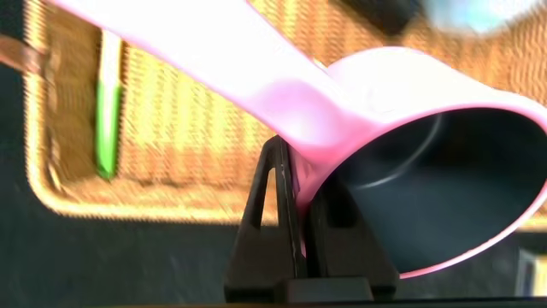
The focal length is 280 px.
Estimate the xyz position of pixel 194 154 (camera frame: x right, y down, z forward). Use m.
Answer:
(-0.066, 0.002, 0.247)

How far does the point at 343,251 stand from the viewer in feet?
0.226

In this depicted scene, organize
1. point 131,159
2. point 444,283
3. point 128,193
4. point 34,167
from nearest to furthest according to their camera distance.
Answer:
point 34,167 → point 128,193 → point 131,159 → point 444,283

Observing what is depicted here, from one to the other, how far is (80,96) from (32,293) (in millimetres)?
185

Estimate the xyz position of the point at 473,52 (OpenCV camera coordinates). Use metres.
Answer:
(0.200, -0.097, 0.265)

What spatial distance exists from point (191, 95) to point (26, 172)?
0.513 ft

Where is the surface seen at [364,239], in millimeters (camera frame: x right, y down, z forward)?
(25, 22, 71)

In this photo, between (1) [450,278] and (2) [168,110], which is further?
(1) [450,278]

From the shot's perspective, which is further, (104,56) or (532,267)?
(532,267)

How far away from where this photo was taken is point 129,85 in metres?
0.236

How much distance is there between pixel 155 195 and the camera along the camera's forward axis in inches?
8.43

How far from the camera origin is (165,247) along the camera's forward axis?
0.253 m

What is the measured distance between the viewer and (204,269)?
25.9 centimetres

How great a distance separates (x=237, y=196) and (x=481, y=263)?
259 mm

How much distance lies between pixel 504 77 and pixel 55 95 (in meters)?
0.387

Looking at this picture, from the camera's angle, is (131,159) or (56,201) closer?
(56,201)

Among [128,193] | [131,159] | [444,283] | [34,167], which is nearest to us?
[34,167]

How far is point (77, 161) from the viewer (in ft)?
0.680

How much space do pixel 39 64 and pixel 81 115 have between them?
48 millimetres

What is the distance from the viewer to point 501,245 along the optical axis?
280 millimetres

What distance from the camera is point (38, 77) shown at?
171mm

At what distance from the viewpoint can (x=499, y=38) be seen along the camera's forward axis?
0.874ft

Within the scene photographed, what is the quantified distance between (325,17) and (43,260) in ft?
1.091
